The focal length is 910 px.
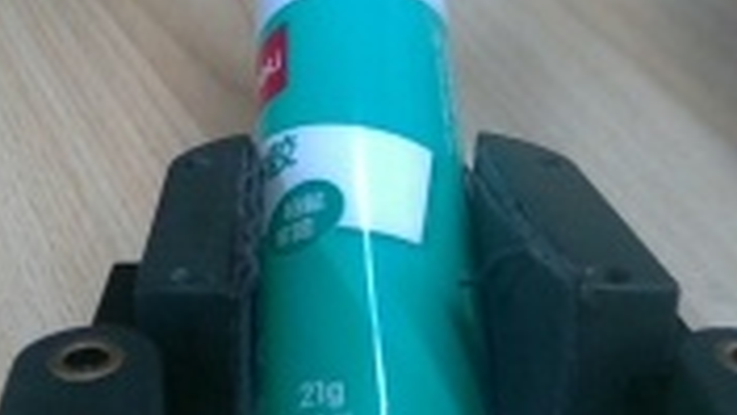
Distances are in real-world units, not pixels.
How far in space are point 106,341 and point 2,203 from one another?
8.2cm

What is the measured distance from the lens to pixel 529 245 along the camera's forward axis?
7.9 centimetres

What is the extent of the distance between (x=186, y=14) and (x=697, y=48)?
89 mm

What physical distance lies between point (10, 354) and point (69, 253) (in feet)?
0.057

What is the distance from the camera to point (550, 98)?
15.3 cm

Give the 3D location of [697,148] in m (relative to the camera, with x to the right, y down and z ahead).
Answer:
(0.051, -0.009, 0.148)

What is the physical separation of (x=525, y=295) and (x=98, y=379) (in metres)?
0.036

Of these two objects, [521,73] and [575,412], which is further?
[521,73]

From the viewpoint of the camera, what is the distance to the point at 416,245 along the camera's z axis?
8.5 cm

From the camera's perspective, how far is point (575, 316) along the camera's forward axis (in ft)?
0.235

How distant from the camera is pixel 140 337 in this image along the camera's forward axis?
71 mm

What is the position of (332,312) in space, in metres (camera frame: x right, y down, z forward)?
(-0.003, 0.009, 0.080)

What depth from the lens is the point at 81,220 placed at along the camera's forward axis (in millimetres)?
140

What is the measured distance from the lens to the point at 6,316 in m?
0.132

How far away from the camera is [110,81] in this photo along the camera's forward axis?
0.505ft

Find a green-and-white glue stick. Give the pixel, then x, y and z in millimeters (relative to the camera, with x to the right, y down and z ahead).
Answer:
(353, 203), at (-2, 0, 84)
